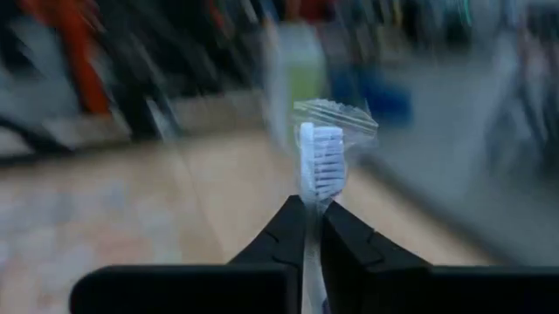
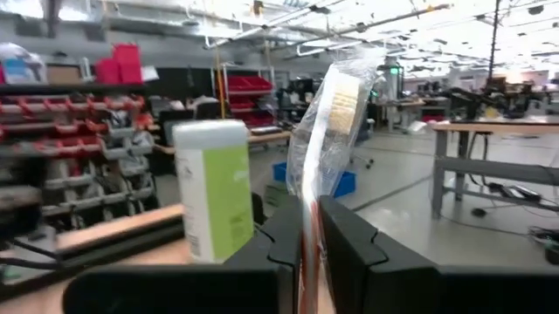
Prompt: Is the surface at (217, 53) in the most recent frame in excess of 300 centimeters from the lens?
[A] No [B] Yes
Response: [B]

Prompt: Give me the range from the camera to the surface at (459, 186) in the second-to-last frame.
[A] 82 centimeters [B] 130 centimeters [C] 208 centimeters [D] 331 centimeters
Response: [C]

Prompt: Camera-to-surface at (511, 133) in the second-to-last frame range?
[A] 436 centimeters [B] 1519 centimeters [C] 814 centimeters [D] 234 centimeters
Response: [D]

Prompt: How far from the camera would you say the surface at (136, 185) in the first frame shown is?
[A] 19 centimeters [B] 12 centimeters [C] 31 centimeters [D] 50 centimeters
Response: [D]

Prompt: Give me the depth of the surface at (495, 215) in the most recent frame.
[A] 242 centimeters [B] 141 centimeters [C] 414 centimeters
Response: [A]

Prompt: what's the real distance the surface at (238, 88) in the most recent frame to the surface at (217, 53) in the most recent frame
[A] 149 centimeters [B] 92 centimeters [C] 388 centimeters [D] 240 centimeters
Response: [A]

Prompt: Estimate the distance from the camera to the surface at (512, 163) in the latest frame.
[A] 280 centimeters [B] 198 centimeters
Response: [B]

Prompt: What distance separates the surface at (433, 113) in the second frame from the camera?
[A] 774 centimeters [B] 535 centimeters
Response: [B]

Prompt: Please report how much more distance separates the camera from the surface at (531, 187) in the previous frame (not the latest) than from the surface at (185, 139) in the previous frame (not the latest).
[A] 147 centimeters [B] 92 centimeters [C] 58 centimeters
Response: [A]

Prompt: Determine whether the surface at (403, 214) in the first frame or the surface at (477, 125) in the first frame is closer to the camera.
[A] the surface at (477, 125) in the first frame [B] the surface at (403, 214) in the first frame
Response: [B]

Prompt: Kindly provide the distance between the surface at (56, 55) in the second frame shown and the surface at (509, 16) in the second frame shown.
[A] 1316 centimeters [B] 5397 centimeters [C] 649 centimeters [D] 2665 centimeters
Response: [C]

